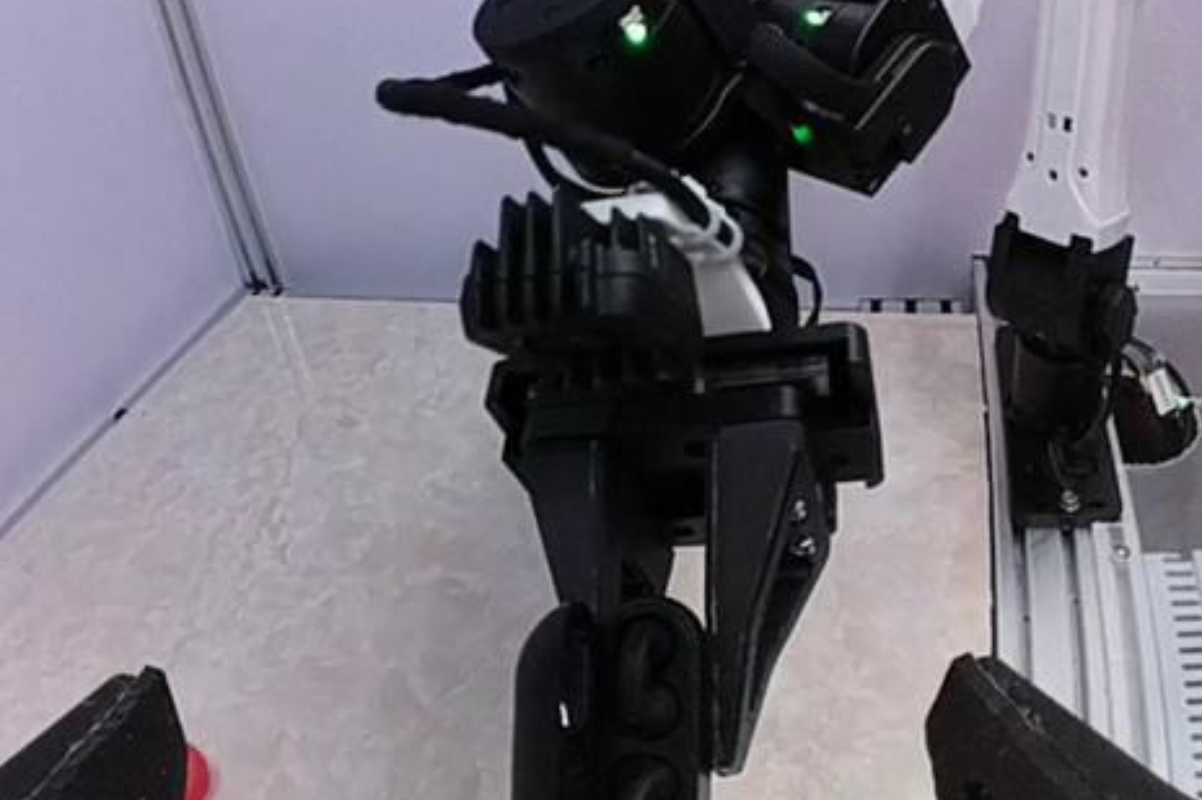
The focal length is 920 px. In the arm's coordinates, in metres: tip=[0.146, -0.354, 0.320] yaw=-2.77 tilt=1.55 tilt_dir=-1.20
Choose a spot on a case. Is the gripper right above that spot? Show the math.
Case: pixel (617, 754)
Going straight down, the gripper lands: below the image
Gap right in the image ≈ -0.001 m
Gap up in the image ≈ 0.051 m
Image right, in the arm's axes = (cos(yaw), sin(yaw)) = (cos(-2.77), sin(-2.77)) = (-0.932, -0.363)
Image up, in the arm's axes = (-sin(yaw), cos(yaw)) = (0.363, -0.932)
Move = gap right × image right + gap up × image up = -0.001 × (-0.932, -0.363) + 0.051 × (0.363, -0.932) = (0.019, -0.047) m
Goal = tip + move = (0.146, -0.354) + (0.019, -0.047) = (0.165, -0.401) m
Length of the move = √(0.019² + (-0.047)²) = 0.051 m
Lined up (within 0.02 m)? 0.051 ≥ 0.02, so no
